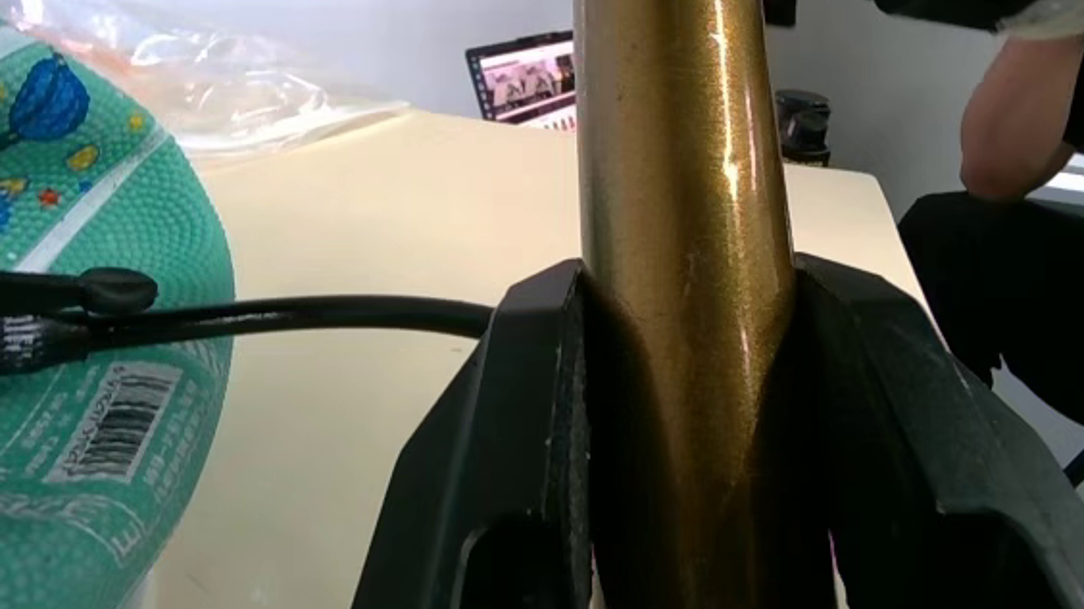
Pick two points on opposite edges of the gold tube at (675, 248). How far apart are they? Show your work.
Actual size ≈ 2.3 cm
Edges: (585, 252), (788, 245)
Size in pixels = sqrt((788 - 585)^2 + (252 - 245)^2) = 203 px
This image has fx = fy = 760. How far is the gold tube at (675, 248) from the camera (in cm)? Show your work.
Depth = focal length * actual size / size in pixels = 760 * 2.3 / 203 = 8.6 cm
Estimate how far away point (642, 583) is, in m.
0.074
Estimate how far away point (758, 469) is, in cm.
7.4
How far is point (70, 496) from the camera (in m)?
0.138
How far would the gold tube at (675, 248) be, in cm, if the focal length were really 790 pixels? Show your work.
Depth = focal length * actual size / size in pixels = 790 * 2.3 / 203 = 9.0 cm
